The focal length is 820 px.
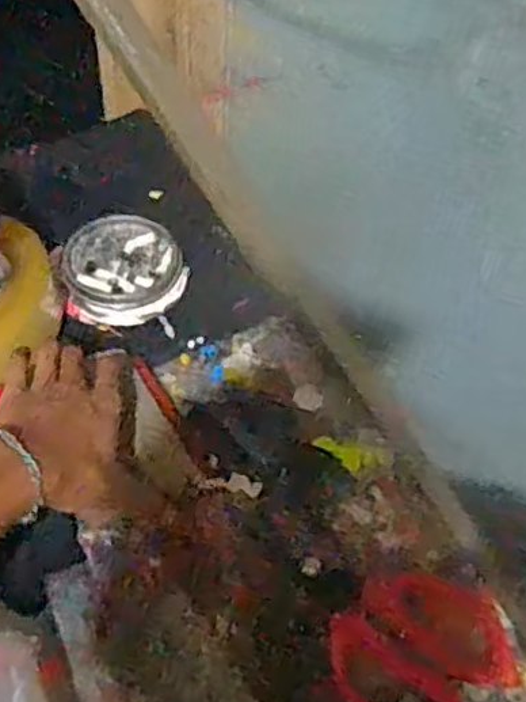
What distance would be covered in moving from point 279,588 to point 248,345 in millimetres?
200

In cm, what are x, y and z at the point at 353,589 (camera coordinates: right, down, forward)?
(5.3, 14.9, 53.9)

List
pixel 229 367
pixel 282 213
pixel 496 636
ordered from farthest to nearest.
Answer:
pixel 282 213, pixel 229 367, pixel 496 636

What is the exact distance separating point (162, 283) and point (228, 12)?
0.31m

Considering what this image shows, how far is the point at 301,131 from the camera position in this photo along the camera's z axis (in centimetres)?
90.4

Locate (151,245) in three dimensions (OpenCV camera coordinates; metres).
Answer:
(-0.097, -0.091, 0.686)

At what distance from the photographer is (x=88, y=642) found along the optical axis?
19.88 inches

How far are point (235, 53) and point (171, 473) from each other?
1.593 ft

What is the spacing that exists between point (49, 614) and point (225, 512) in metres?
0.13

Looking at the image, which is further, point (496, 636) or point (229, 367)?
point (229, 367)

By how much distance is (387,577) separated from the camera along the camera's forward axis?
545 millimetres

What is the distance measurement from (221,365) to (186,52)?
0.35 metres

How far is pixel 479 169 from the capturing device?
839 mm

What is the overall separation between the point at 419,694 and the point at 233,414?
22.5cm

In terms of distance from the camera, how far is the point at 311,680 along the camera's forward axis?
50.4cm

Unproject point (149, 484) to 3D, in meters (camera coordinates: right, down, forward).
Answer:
(-0.081, 0.091, 0.566)

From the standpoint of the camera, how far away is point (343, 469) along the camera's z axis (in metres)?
0.60

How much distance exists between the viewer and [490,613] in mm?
531

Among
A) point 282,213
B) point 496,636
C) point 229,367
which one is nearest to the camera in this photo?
point 496,636

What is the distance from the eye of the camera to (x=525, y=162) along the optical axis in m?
0.80

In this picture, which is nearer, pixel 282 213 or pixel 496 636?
pixel 496 636

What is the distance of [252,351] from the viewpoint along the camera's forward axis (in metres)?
0.66
